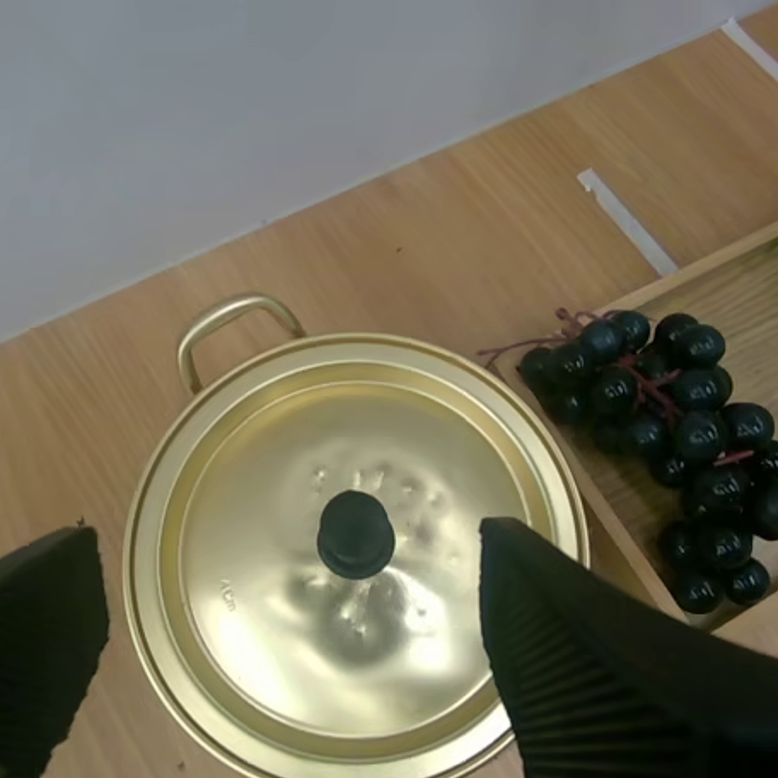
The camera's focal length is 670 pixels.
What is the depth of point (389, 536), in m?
0.226
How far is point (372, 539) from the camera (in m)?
0.219
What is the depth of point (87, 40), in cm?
25.1
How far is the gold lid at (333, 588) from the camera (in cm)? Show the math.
True size ≈ 17.1 cm
Edge pixels: (249, 776), (441, 348)
Apparent size = √((441 - 249)² + (776 - 348)²) = 469 px
Depth = focal length · true size / apparent size = 670 · 17.1 / 469 = 24.4 cm
